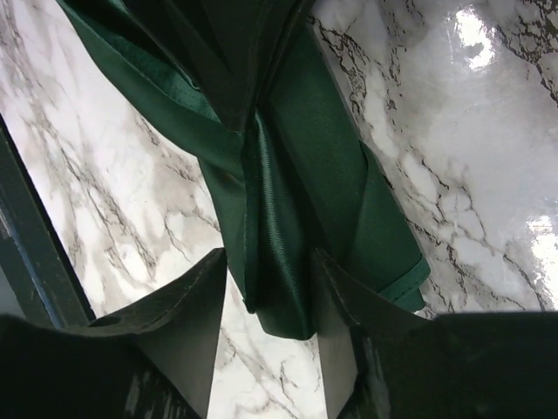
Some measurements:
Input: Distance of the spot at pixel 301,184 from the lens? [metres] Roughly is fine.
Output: The camera is 0.17 m from the spot at pixel 301,184.
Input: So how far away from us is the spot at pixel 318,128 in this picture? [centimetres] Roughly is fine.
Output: 16 cm from the camera.
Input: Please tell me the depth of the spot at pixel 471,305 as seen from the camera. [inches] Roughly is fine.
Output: About 6 in.
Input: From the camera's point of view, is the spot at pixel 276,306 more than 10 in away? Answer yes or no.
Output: no
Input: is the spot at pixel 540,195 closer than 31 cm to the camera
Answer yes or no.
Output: yes
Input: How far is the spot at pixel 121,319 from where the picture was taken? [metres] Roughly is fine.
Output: Roughly 0.08 m from the viewpoint.
